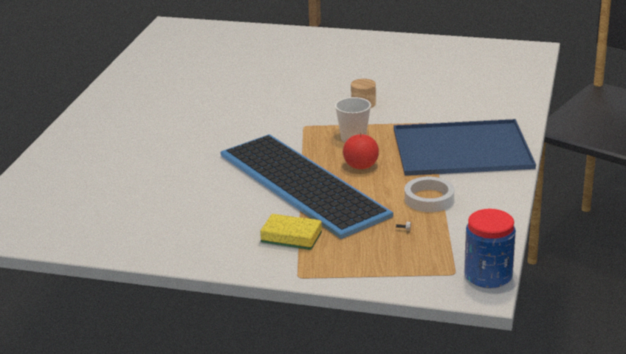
the cylinder near column 364, row 90 distance from viewpoint = 2.67 m
the sponge near column 291, row 231 distance from viewpoint = 2.18 m
the tray near column 463, row 147 distance from viewpoint = 2.50 m
the jar near column 489, row 248 distance from viewpoint = 2.00 m
the sponge near column 291, row 231 maximum length = 0.11 m
width of the jar near column 489, row 248 in scene = 0.08 m
the jar near column 489, row 248 max extent = 0.14 m
